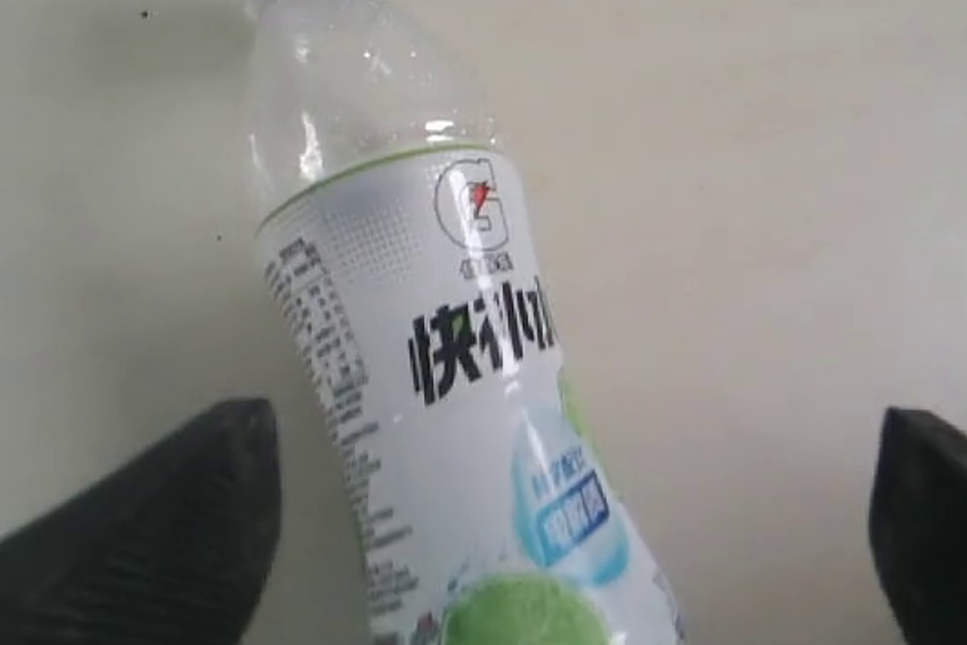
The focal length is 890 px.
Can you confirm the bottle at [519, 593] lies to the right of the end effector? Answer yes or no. No.
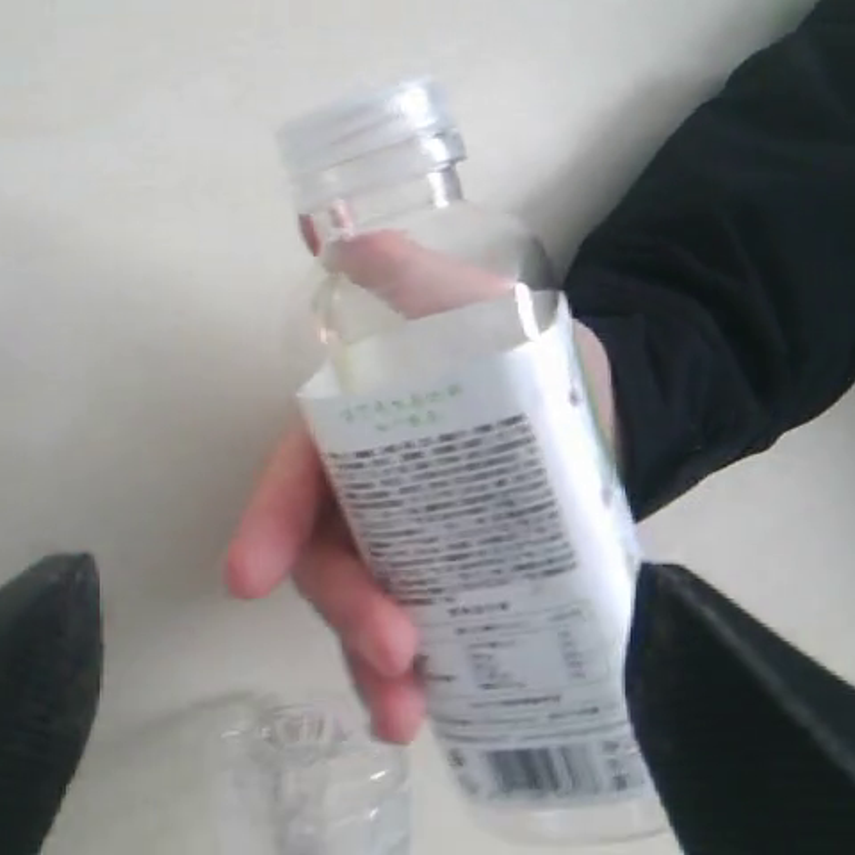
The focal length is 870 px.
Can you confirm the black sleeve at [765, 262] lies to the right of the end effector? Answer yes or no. Yes.
